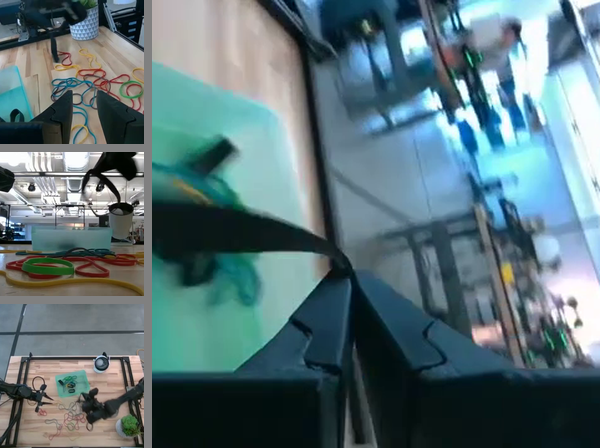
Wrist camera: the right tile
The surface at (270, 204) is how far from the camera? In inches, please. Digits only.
18.0
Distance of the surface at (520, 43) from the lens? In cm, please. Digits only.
350.1
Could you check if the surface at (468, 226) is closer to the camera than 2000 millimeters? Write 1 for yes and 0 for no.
0
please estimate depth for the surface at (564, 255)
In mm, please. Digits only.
3679
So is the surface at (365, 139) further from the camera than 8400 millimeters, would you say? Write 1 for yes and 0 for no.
0
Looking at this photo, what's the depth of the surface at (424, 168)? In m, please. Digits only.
3.991
